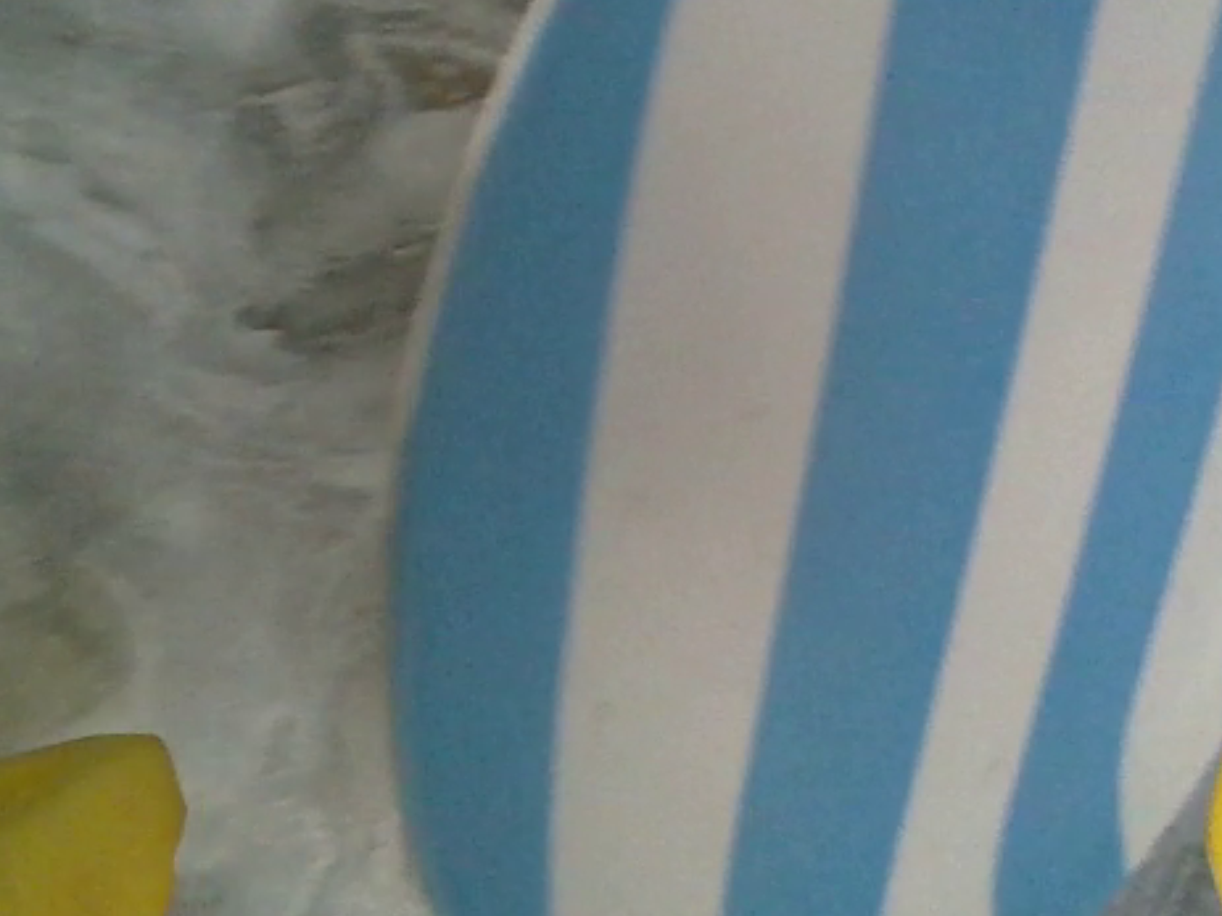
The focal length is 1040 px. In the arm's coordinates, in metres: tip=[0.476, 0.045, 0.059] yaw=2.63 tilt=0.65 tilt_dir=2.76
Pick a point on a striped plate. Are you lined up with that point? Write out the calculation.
Striped plate: at (925, 273)
Spot straight below the gripper: (486, 599)
Error right in the picture ≈ 0.054 m
Error up in the picture ≈ 0.035 m
Picture right, in the arm's axes = (cos(yaw), sin(yaw)) = (cos(2.63), sin(2.63)) = (-0.872, 0.490)
Picture up, in the arm's axes = (-sin(yaw), cos(yaw)) = (-0.490, -0.872)
Move = error right * picture right + error up * picture up = 0.054 * (-0.872, 0.490) + 0.035 * (-0.490, -0.872) = (-0.064, -0.004) m
Target = tip + move = (0.476, 0.045) + (-0.064, -0.004) = (0.412, 0.041) m
Distance to move = sqrt((-0.064)^2 + (-0.004)^2) = 0.064 m
Lined up (within 0.02 m)? 0.064 >= 0.02, so no
